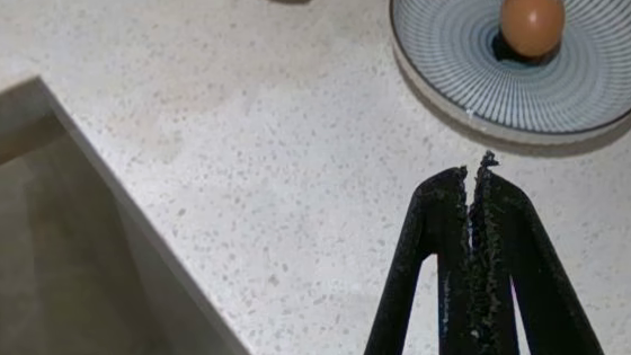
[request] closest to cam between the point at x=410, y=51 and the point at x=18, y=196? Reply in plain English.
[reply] Looking at the point at x=410, y=51 and the point at x=18, y=196, what sits nearer the lens is the point at x=410, y=51.
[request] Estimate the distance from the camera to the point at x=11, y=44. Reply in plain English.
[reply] The range from the camera to the point at x=11, y=44 is 18.9 inches.
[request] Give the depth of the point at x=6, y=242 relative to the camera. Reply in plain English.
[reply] The estimated depth of the point at x=6, y=242 from the camera is 53.0 inches.
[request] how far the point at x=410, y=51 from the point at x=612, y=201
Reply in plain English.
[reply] A straight line from the point at x=410, y=51 to the point at x=612, y=201 would be 6.3 inches long.
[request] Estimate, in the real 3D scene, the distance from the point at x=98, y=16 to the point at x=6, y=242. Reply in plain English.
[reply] Measured point to point, the point at x=98, y=16 and the point at x=6, y=242 are 38.0 inches apart.
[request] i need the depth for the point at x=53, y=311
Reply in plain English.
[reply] The z-distance from the camera to the point at x=53, y=311 is 50.3 inches.
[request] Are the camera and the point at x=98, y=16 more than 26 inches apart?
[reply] No
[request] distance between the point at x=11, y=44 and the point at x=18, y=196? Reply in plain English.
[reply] The point at x=11, y=44 and the point at x=18, y=196 are 38.8 inches apart.
